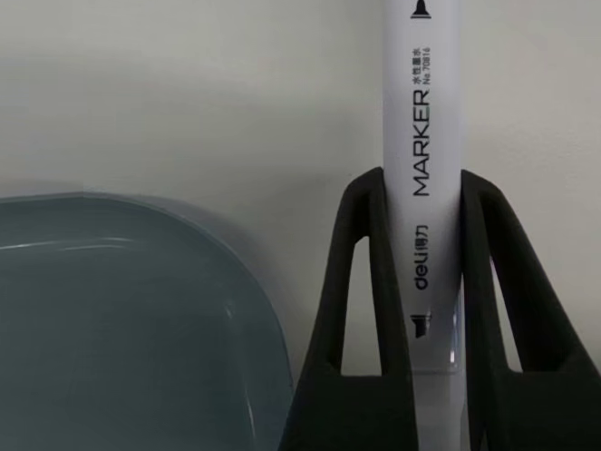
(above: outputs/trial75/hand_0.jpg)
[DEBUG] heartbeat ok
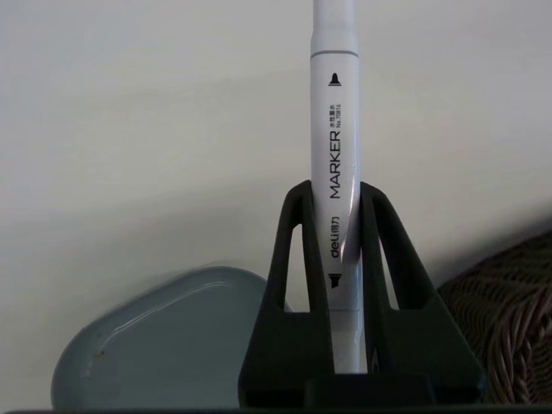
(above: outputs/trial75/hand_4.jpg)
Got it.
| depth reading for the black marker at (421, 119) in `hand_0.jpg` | 109 mm |
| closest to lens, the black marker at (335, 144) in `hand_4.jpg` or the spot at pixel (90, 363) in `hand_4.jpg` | The black marker at (335, 144) in `hand_4.jpg` |
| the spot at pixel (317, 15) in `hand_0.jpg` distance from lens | 152 mm |
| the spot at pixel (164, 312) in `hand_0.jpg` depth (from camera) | 156 mm |
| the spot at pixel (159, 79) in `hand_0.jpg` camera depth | 153 mm |
